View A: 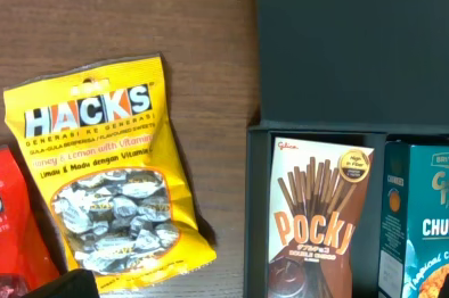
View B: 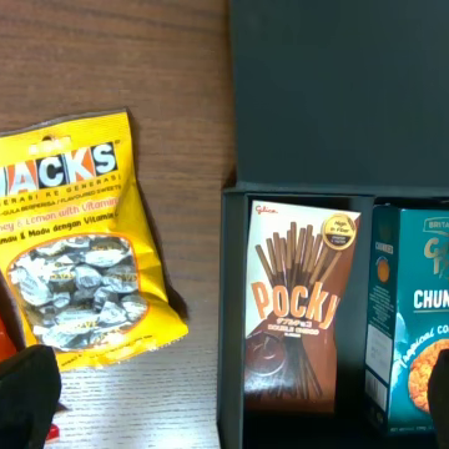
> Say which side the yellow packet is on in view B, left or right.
Left.
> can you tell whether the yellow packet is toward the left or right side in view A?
Left.
